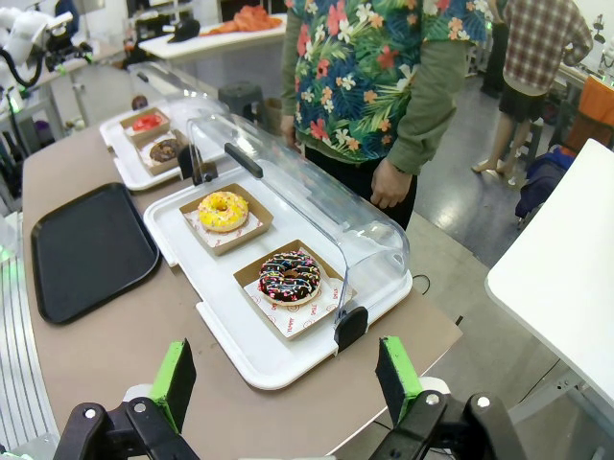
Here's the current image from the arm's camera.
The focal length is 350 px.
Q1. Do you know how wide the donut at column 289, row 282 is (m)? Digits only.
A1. 0.090

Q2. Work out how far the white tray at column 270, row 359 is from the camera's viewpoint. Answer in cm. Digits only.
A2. 45.2

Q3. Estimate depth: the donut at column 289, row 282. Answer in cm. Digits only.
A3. 50.7

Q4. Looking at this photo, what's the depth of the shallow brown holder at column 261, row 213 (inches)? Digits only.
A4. 24.9

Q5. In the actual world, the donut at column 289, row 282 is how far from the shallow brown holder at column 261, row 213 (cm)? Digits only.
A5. 17.7

